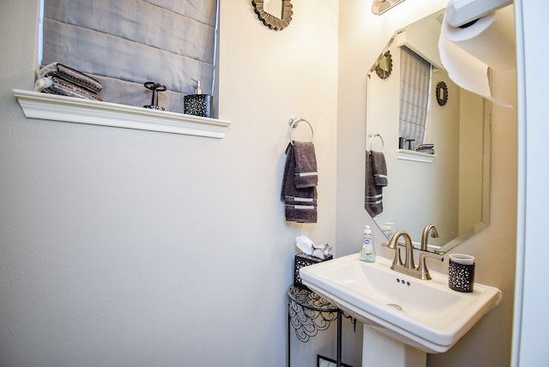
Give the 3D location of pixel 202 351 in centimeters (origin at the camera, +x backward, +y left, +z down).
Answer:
(-107, 33, 77)

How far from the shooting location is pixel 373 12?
1241 mm

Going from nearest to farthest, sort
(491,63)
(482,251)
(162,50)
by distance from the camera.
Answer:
(491,63), (482,251), (162,50)

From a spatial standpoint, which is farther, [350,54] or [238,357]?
[350,54]

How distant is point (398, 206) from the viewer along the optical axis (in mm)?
1189

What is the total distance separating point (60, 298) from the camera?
2.68 ft

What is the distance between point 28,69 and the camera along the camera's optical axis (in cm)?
77

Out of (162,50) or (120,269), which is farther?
(162,50)

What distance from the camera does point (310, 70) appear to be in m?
1.39

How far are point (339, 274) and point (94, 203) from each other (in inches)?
41.8

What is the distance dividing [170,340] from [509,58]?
147 centimetres

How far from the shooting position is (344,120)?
1.46 meters

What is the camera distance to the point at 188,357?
1041mm

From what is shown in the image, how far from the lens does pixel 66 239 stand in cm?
82

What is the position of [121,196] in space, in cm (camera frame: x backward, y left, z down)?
(-90, 59, 5)

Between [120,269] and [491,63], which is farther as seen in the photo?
[120,269]

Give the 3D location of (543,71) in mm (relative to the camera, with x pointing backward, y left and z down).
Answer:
(-295, -340, -141)

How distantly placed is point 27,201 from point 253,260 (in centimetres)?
90

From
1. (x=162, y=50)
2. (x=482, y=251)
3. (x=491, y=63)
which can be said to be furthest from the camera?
(x=162, y=50)

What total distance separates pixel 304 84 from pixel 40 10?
1.16m

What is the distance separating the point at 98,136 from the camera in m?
0.86

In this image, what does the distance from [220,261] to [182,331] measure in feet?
1.07

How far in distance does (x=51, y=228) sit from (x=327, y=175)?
131 centimetres
